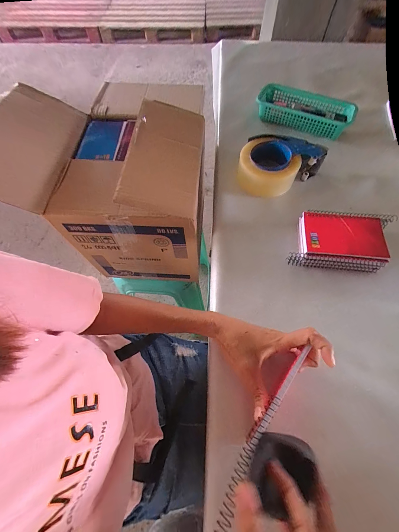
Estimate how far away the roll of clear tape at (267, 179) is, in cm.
47.0
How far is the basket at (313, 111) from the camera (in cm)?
55.3
